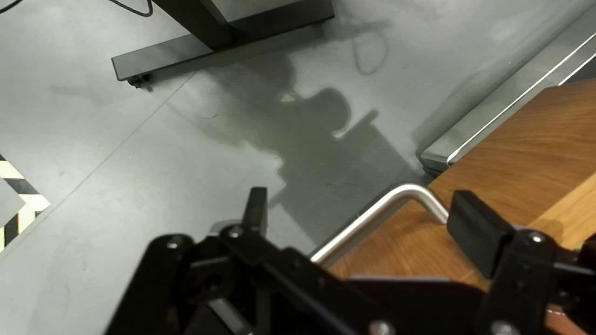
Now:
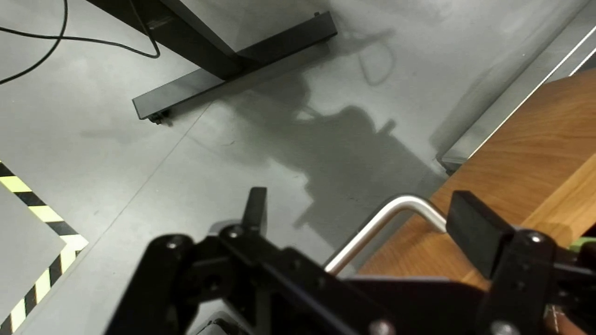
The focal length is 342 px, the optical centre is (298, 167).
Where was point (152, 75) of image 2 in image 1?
[136, 35]
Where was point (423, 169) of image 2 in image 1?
[401, 163]
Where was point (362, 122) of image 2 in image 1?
[346, 109]
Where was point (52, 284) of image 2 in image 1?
[6, 244]
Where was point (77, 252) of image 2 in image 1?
[37, 213]
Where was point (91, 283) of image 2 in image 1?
[49, 246]
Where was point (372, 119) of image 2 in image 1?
[356, 107]
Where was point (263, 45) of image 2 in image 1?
[257, 19]
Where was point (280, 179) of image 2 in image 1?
[259, 158]
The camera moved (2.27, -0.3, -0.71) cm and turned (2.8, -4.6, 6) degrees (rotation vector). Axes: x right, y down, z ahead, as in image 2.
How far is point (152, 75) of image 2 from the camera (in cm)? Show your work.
In image 1: (136, 35)
Lens distortion: small
Without the rotation = (136, 35) rotated by (-2.8, 4.6, -6) degrees = (159, 73)
Disparity in x = 159 - 152 = 7 px, too small to triangulate
Depth by eye ~ 105.4 cm
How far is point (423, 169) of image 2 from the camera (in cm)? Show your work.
In image 1: (401, 163)
Lens distortion: small
Without the rotation = (401, 163) rotated by (-2.8, 4.6, -6) degrees = (432, 167)
Disparity in x = 432 - 423 = 9 px, too small to triangulate
Depth by eye ~ 96.6 cm
